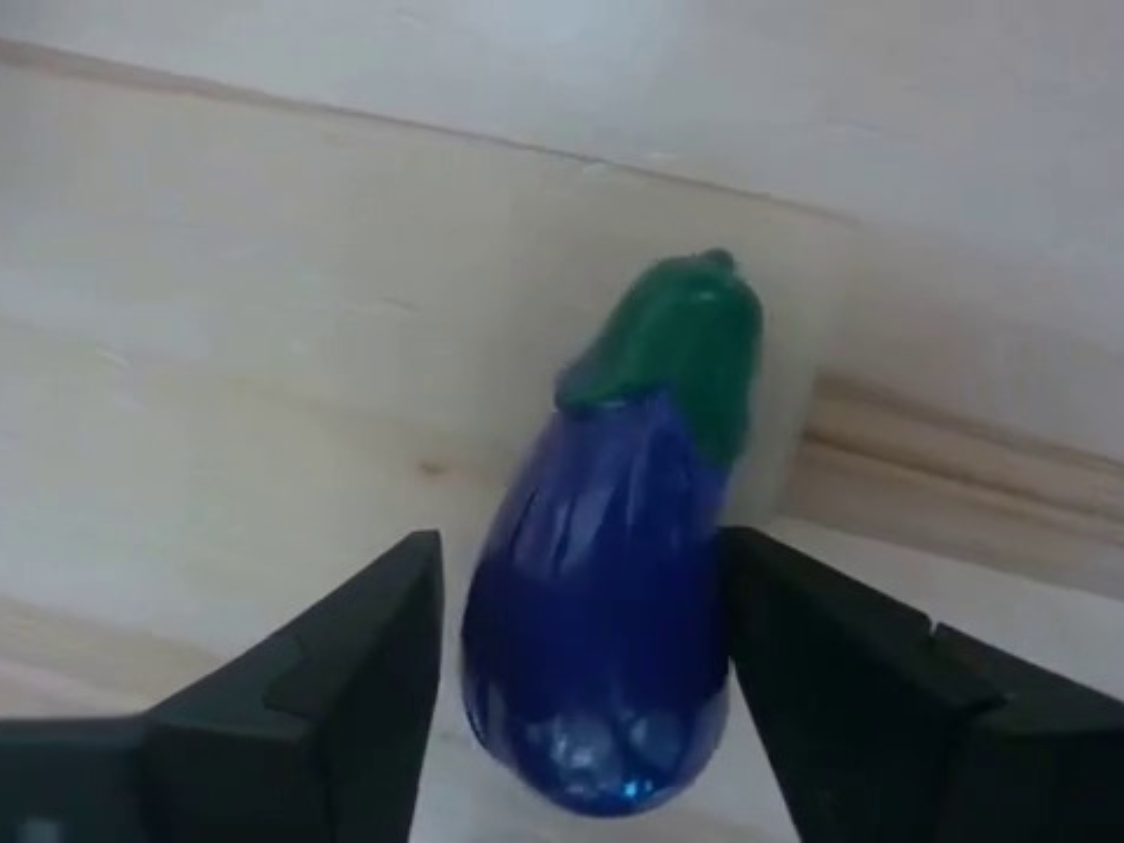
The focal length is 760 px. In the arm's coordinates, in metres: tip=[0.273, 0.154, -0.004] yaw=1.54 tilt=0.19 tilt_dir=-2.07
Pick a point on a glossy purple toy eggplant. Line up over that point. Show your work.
Glossy purple toy eggplant: pixel (593, 647)
Spot straight below the gripper: (583, 556)
Error right in the picture ≈ 0.003 m
Error up in the picture ≈ -0.005 m
Picture right, in the arm's axes = (cos(yaw), sin(yaw)) = (cos(1.54), sin(1.54)) = (0.031, 1.000)
Picture up, in the arm's axes = (-sin(yaw), cos(yaw)) = (-1.000, 0.031)
Move = error right * picture right + error up * picture up = 0.003 * (0.031, 1.000) + (-0.005) * (-1.000, 0.031) = (0.005, 0.003) m
New position = tip + move = (0.273, 0.154) + (0.005, 0.003) = (0.278, 0.157) m
Length of the move = sqrt(0.005^2 + 0.003^2) = 0.006 m
Lined up before moving (within 0.02 m)? 0.006 < 0.02, so yes
